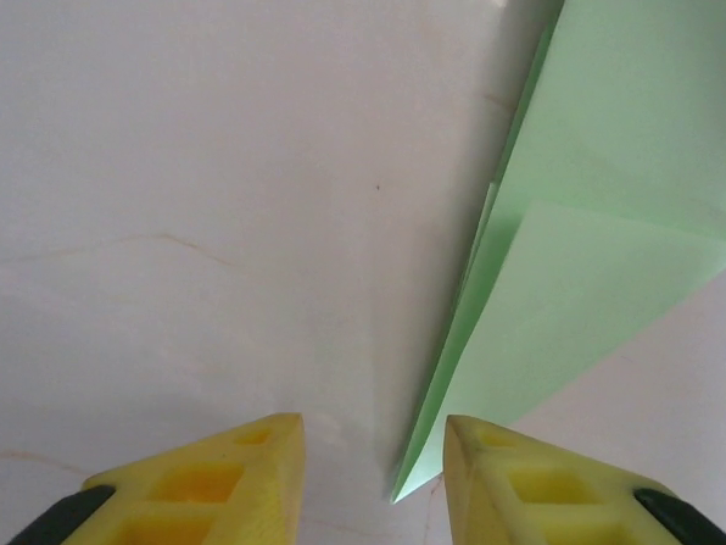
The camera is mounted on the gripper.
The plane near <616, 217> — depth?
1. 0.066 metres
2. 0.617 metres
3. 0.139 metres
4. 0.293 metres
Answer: 3. 0.139 metres
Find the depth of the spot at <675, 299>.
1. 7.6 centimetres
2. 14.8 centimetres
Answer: 2. 14.8 centimetres
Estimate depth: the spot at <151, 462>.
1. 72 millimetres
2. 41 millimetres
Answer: 1. 72 millimetres
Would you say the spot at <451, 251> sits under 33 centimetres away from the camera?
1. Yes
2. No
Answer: 1. Yes
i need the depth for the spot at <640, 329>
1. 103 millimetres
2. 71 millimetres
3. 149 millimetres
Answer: 3. 149 millimetres
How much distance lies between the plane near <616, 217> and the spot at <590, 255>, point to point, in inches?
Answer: 0.5 inches
